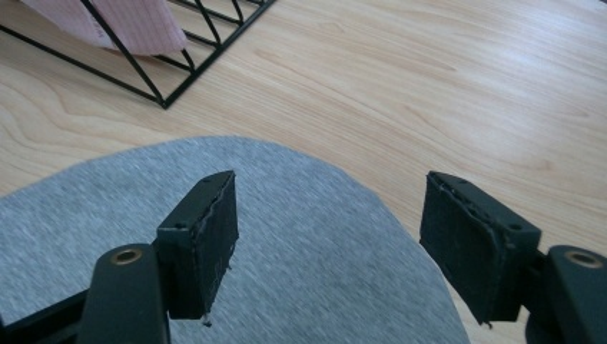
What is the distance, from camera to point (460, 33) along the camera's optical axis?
262mm

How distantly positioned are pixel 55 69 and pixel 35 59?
1.8cm

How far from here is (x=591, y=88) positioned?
24.0 cm

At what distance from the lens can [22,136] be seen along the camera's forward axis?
177 mm

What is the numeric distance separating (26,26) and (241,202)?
0.21 meters

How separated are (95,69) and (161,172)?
3.95 inches

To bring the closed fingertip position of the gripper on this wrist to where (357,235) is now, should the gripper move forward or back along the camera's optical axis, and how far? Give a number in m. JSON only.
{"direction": "forward", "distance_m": 0.044}

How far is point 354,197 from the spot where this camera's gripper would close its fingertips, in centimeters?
5.8

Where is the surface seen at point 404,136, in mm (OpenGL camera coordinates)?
(65, 22, -199)

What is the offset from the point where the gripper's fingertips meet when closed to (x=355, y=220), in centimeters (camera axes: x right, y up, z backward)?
(1.8, -1.8, -4.8)

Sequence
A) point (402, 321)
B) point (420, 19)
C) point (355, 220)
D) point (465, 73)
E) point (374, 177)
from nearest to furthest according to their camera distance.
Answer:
point (402, 321) < point (355, 220) < point (374, 177) < point (465, 73) < point (420, 19)

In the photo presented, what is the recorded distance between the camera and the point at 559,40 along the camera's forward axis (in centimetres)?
26.8

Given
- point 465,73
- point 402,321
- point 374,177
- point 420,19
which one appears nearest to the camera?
point 402,321

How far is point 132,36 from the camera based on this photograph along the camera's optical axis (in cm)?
18.4

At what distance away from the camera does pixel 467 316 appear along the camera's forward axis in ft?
0.48

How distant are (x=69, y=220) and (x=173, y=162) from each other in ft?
0.18

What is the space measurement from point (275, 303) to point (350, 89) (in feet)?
0.48

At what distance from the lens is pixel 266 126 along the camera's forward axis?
0.639 feet

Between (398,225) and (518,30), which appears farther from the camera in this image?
(518,30)

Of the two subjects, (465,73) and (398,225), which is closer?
(398,225)

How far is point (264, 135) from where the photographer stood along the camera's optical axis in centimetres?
19.1

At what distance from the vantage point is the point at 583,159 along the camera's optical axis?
0.20 meters

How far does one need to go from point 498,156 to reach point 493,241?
15.7 cm

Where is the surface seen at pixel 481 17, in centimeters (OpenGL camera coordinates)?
(16.0, 13.8, -27.7)

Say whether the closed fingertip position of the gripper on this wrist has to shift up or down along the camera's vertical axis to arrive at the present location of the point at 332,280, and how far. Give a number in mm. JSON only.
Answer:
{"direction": "down", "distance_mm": 44}

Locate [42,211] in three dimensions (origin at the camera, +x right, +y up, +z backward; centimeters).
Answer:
(-12.8, -1.9, -15.1)

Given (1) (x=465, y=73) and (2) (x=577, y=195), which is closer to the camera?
(2) (x=577, y=195)
